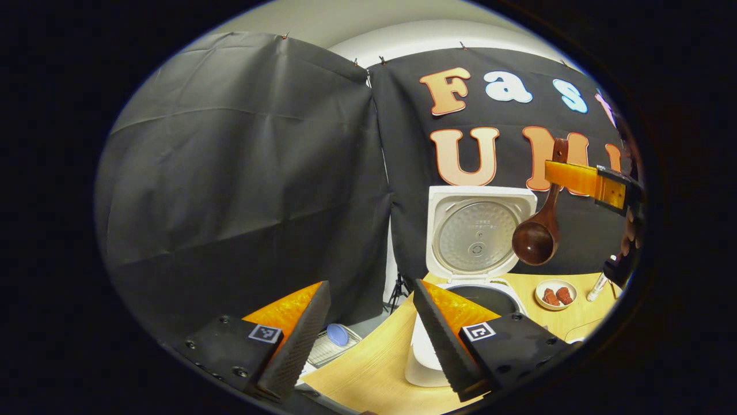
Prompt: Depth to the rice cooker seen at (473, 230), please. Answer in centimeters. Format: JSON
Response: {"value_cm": 35.0}

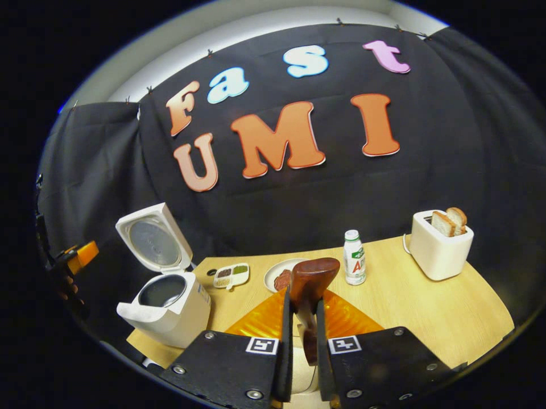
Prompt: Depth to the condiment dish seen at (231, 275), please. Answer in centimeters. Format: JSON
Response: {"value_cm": 70.1}

